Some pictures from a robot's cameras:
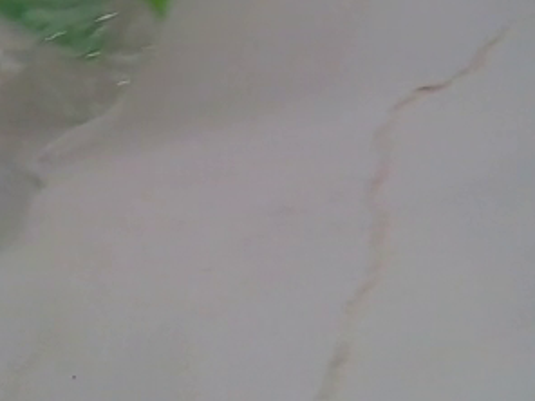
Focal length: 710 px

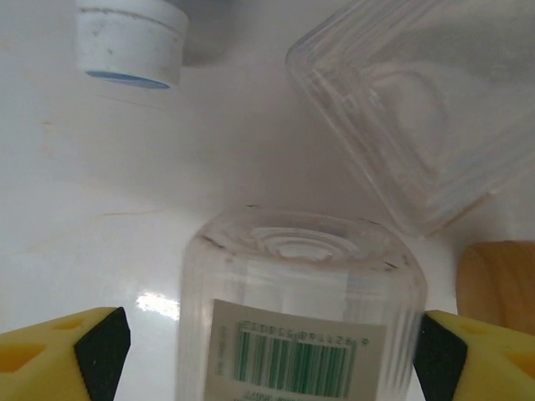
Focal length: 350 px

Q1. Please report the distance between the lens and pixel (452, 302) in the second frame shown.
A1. 13 centimetres

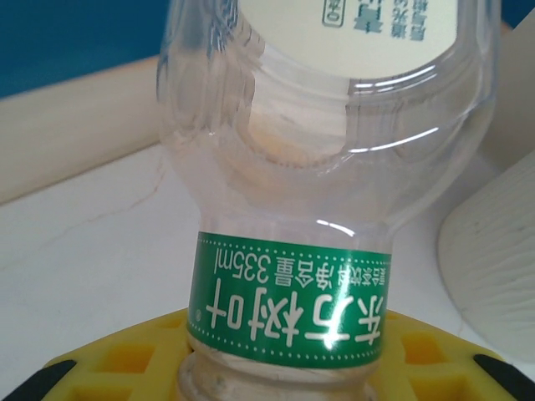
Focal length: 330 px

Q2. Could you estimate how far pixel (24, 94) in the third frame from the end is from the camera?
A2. 16 centimetres

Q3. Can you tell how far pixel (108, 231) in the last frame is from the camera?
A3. 37 centimetres

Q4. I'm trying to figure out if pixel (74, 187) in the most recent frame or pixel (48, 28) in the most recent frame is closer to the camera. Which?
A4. pixel (48, 28) in the most recent frame

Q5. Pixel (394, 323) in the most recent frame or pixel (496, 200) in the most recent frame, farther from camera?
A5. pixel (496, 200) in the most recent frame

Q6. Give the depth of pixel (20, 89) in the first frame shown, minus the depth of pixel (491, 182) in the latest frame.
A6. -20 centimetres

